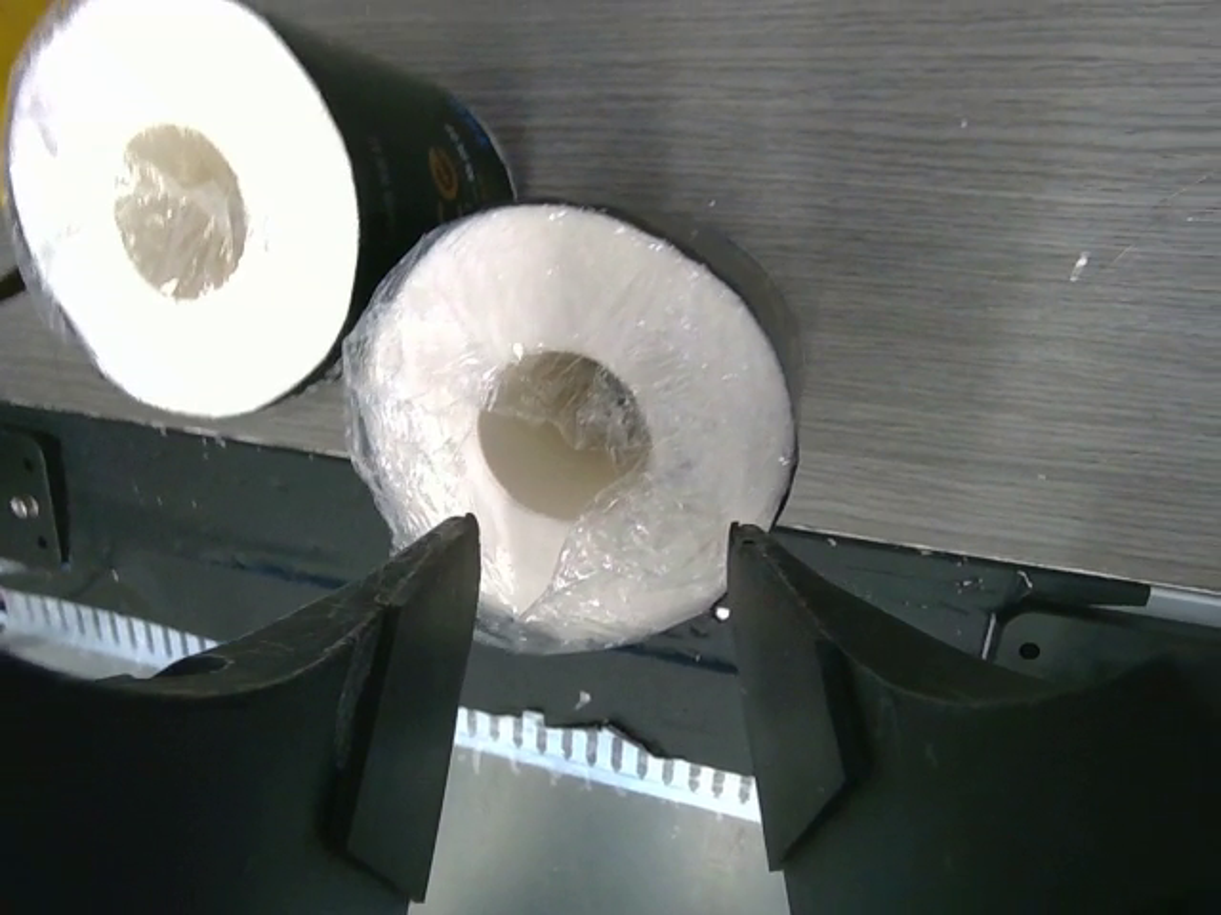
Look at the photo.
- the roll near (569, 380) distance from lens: 163 mm.
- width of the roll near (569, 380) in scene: 97 mm.
